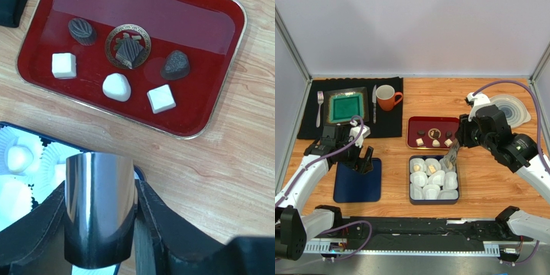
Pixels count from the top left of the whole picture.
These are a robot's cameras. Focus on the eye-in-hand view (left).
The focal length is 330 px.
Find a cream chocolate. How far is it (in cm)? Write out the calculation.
Position in the image: (18, 158)
Endpoints: (5, 159), (33, 159)
Size in pixels = 33 - 5 = 28 px
Real size ≈ 3.4 cm
Depth = focal length · real size / size in pixels = 330 · 3.4 / 28 = 40.1 cm
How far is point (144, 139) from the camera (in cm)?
38.5
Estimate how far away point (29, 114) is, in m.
0.410
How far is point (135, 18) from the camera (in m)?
0.393
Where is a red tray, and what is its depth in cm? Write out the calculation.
Position in the image: (218, 74)
Endpoints: (36, 9), (225, 75)
Size in pixels = √((225 - 36)² + (75 - 9)²) = 200 px
Real size ≈ 23.8 cm
Depth = focal length · real size / size in pixels = 330 · 23.8 / 200 = 39.3 cm
